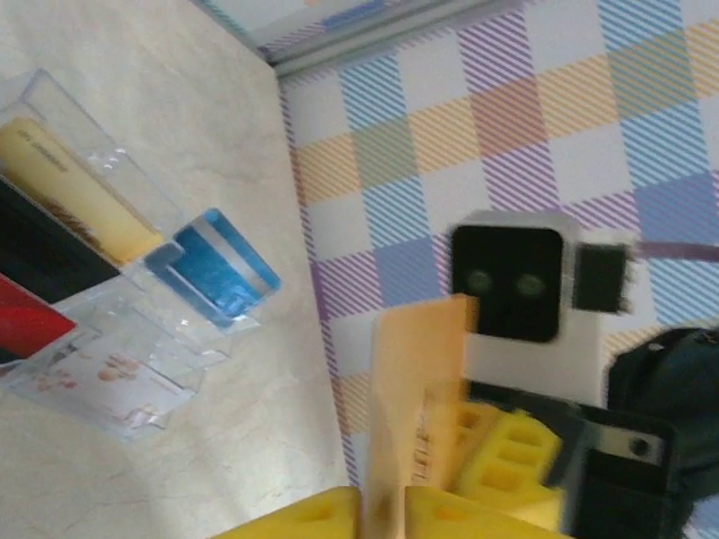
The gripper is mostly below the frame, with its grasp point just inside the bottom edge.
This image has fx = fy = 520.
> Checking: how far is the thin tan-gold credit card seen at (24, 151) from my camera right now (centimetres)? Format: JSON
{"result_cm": 23}
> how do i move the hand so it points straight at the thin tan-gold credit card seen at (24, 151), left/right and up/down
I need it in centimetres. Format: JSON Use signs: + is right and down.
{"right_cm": -16, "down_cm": -4}
